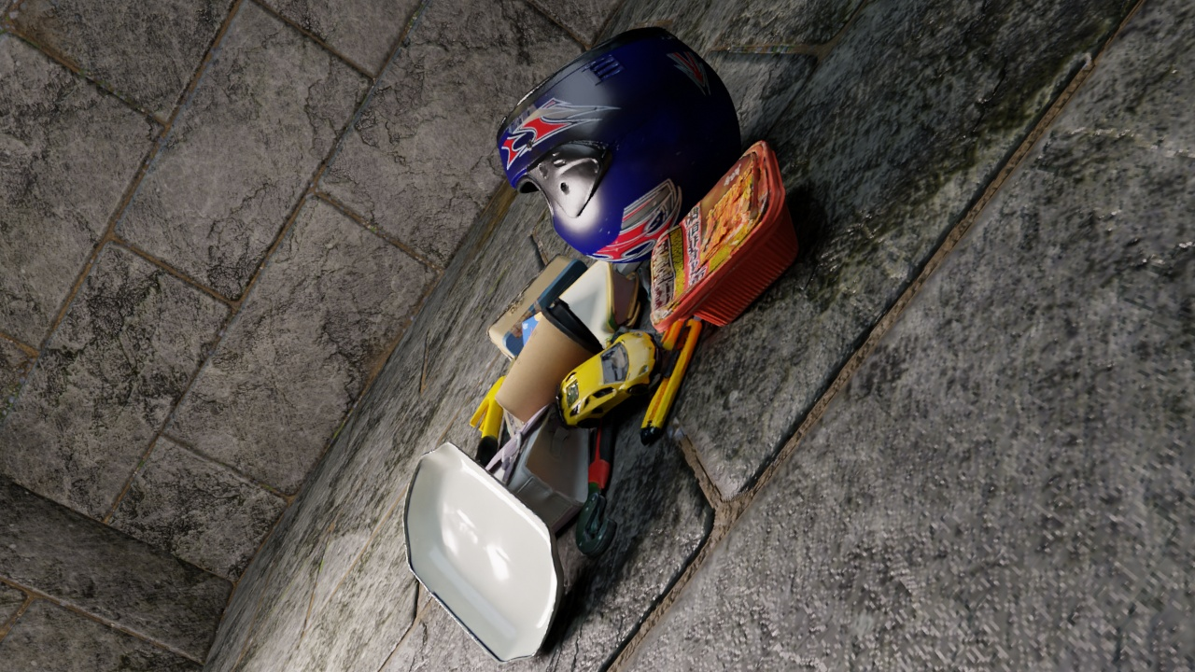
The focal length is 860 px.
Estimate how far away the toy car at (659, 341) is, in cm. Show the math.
Opposite edges: (613, 334), (681, 334)
Physical size ≈ 7.7 cm
Size in the image = 681 - 613 = 68 px
Distance = focal length · physical size / size in the image = 860 · 7.7 / 68 = 97.4 cm
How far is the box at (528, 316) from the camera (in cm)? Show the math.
Opposite edges: (576, 258), (501, 353)
Physical size ≈ 17.6 cm
Size in the image = √((576 - 501)² + (353 - 258)²) = 121 px
Distance = focal length · physical size / size in the image = 860 · 17.6 / 121 = 125.1 cm
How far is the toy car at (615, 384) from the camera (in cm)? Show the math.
Opposite edges: (560, 410), (659, 346)
Physical size ≈ 12.9 cm
Size in the image = √((659 - 560)² + (410 - 346)²) = 118 px
Distance = focal length · physical size / size in the image = 860 · 12.9 / 118 = 94.0 cm
